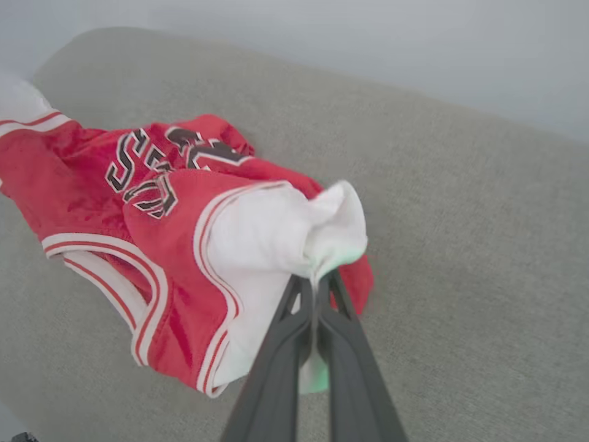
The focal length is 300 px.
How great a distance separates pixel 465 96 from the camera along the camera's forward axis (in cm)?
43.7

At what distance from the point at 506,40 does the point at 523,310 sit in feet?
1.063

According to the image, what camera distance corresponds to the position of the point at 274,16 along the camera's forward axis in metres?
0.481

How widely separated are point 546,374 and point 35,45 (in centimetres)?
117.8

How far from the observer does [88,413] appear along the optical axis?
29.0cm

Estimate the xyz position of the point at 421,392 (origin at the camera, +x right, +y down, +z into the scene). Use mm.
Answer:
(94, 126, 218)

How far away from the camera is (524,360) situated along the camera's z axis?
21.4 cm

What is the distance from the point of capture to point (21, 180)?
0.264 metres

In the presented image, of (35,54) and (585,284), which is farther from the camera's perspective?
(35,54)

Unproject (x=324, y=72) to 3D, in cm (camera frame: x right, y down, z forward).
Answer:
(3.7, -18.2, 37.2)

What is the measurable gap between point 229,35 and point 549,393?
2.162 ft

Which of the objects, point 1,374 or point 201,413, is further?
point 1,374

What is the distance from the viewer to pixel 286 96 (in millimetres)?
365

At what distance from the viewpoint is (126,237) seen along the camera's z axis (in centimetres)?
24.8

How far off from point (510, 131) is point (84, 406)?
1.638 feet

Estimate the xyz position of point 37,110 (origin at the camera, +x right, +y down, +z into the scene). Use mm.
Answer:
(-244, -105, 290)

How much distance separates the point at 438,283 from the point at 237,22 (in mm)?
532

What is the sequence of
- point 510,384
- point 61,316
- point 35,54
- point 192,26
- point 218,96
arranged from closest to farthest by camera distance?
point 510,384 < point 61,316 < point 218,96 < point 192,26 < point 35,54

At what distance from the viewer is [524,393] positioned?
0.206 m

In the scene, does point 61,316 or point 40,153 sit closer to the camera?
point 40,153

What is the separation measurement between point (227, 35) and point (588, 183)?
583 mm

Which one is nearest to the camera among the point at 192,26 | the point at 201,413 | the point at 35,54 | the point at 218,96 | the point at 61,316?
the point at 201,413

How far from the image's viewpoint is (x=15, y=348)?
1.113 feet
